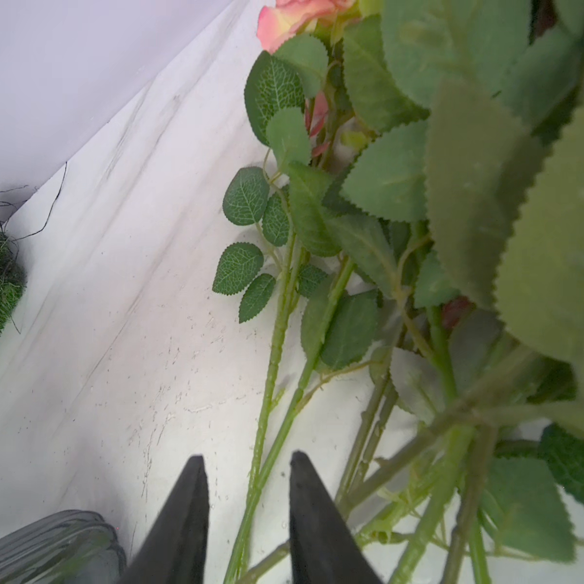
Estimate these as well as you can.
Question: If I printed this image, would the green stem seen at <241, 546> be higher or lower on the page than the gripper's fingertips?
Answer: The green stem seen at <241, 546> is lower in the image.

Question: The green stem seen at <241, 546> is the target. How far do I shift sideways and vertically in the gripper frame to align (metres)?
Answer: Move the gripper 0.002 m left and 0.116 m down.

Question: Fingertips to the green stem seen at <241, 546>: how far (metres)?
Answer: Distance is 0.123 m.

